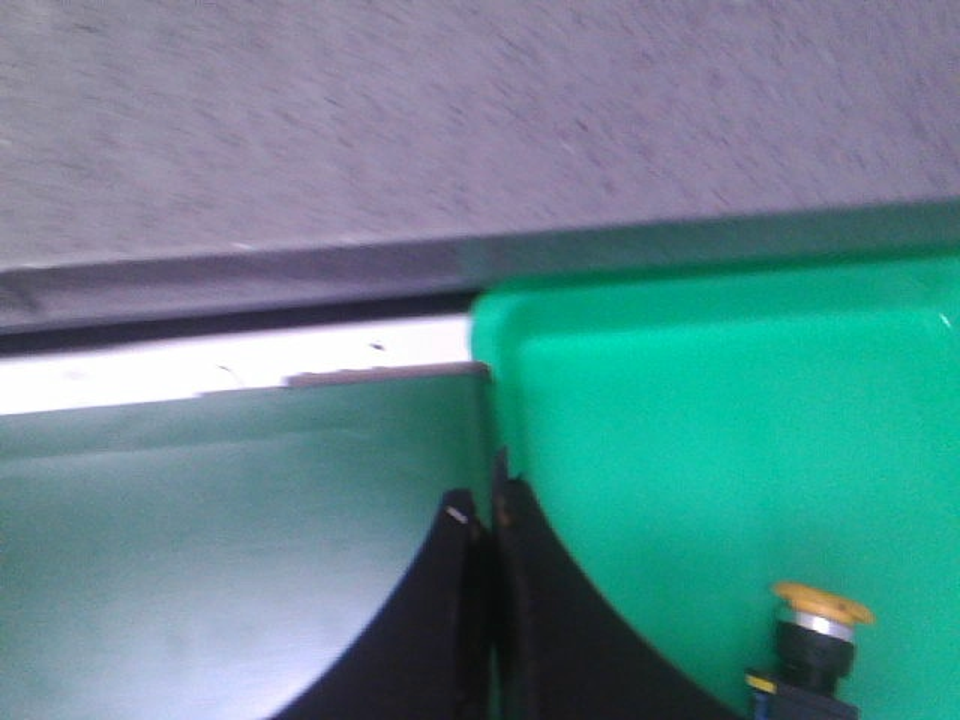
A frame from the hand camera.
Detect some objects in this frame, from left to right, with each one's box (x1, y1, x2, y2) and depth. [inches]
1. dark green board: [0, 370, 492, 720]; 10.3 in
2. green plastic tray: [474, 254, 960, 720]; 13.6 in

